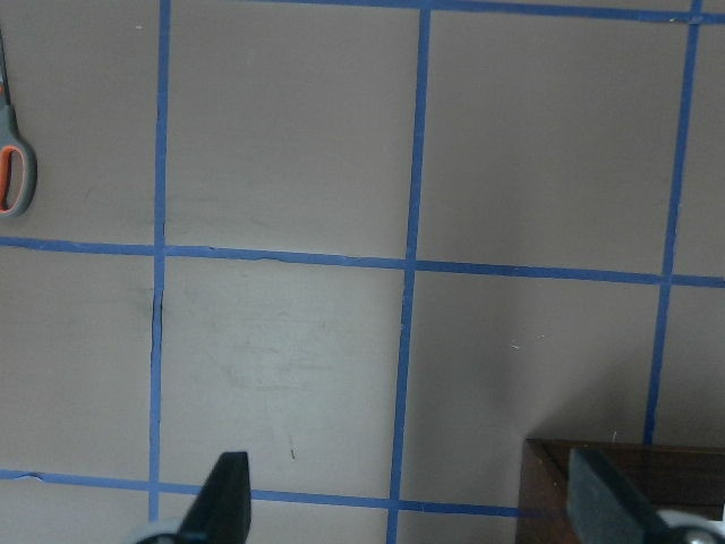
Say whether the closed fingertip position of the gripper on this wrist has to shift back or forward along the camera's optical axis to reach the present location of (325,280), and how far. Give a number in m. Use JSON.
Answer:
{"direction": "forward", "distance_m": 0.342}

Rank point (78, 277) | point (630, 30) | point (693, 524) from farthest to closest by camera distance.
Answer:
point (78, 277) > point (630, 30) > point (693, 524)

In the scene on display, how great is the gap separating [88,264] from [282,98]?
0.247m

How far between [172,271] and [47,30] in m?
0.254

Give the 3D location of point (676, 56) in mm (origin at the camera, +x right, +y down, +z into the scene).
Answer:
(282, -196, 475)

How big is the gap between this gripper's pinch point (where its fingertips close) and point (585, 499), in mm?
51

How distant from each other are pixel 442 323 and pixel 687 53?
1.090 feet

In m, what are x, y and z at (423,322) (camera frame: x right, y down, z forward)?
(0.053, 0.049, 0.503)

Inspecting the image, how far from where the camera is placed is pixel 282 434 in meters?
0.517

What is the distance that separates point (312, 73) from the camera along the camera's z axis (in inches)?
19.11

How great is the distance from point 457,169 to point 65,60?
38.2 cm

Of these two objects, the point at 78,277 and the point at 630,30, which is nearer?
the point at 630,30

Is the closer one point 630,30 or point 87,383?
point 630,30

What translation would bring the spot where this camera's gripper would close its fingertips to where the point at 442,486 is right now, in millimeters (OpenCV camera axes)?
(62, 154, 356)

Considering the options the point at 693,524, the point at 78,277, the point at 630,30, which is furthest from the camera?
the point at 78,277

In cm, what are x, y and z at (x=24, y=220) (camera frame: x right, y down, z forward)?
(-33.2, -4.9, 50.5)

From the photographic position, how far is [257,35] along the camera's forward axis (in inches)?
19.05

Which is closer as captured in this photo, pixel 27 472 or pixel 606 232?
pixel 606 232

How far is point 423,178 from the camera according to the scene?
0.491 meters

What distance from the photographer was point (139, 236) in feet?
1.651

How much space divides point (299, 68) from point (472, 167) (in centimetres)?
18.5

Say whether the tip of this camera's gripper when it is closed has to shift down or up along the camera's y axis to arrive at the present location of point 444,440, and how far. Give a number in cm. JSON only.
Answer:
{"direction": "down", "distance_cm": 10.7}

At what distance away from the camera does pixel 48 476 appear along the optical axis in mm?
528

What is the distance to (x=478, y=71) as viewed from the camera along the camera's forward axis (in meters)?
0.481

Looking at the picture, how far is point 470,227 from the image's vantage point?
493 millimetres

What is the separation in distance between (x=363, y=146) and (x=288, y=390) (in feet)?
0.805

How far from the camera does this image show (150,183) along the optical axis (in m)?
0.498
